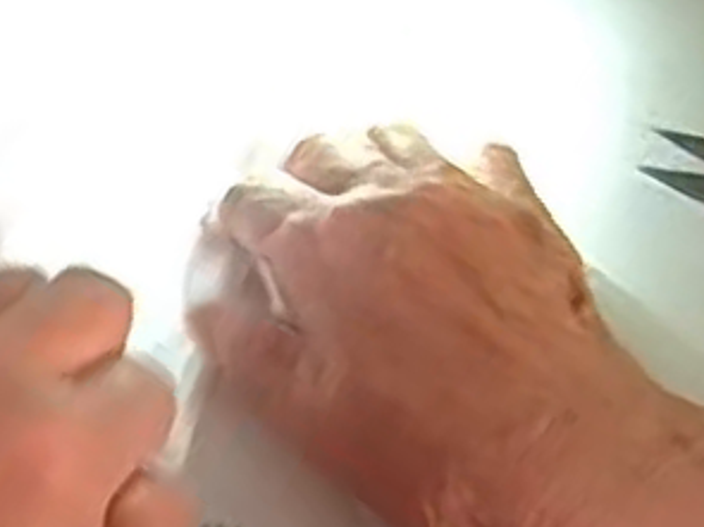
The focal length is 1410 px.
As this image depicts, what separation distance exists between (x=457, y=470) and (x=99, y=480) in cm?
7.3

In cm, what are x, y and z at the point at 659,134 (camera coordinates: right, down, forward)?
(8.9, -3.7, 40.8)

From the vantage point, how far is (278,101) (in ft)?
1.33

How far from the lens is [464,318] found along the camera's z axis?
0.30 meters

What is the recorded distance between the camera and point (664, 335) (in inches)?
14.71

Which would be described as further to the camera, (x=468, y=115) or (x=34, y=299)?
(x=468, y=115)

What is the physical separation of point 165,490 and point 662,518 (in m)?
0.10

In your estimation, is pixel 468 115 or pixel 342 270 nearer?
pixel 342 270

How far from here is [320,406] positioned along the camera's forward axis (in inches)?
12.45

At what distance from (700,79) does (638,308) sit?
0.09 m

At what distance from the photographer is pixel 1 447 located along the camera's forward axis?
26.1 cm

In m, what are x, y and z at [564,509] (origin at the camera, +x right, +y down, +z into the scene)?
(0.043, 0.050, 0.283)

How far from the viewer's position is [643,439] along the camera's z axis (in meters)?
0.29

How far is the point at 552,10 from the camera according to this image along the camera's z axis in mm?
436

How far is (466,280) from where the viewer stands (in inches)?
12.20

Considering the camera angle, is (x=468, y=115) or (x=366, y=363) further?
(x=468, y=115)

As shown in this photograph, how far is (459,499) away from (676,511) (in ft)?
0.15

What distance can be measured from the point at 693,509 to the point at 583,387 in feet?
0.11

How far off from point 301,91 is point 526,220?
0.10 meters

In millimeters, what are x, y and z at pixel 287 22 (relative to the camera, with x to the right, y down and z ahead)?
(-19, -70, 415)

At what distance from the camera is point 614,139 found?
0.41m
